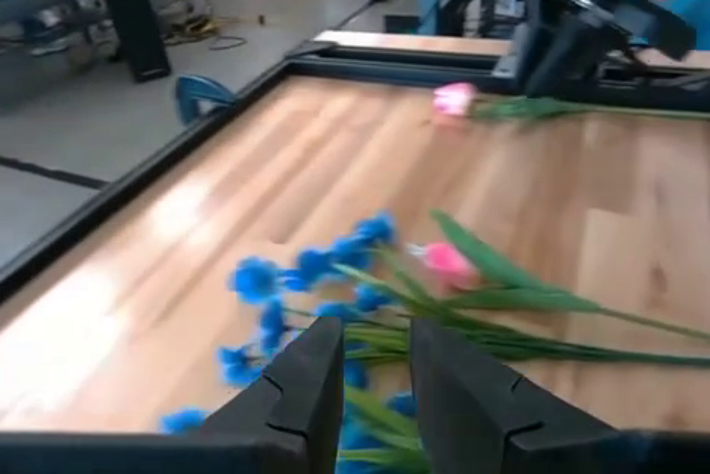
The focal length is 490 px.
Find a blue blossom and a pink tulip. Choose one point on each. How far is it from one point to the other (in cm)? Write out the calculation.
Blue blossom: pixel (253, 282), depth ≈ 35.4 cm
Pink tulip: pixel (456, 96), depth ≈ 54.0 cm
Gap across the image ≈ 27.3 cm
Depth gap = 54.0 − 35.4 = 18.6 cm
Distance = √(gap across the image² + depth gap²) = √(27.3² + 18.6²) = 33.0 cm
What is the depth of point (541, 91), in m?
0.431
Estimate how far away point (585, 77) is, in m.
0.543
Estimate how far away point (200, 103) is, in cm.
63.7
